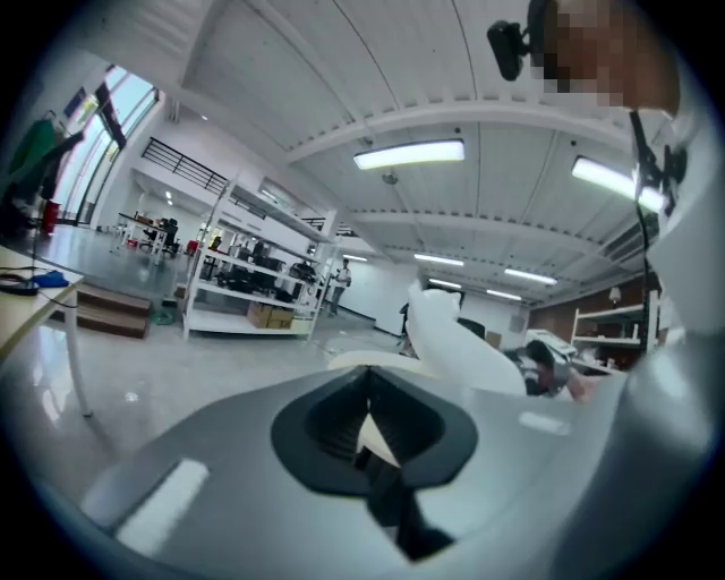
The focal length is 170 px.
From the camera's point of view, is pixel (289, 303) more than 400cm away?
no

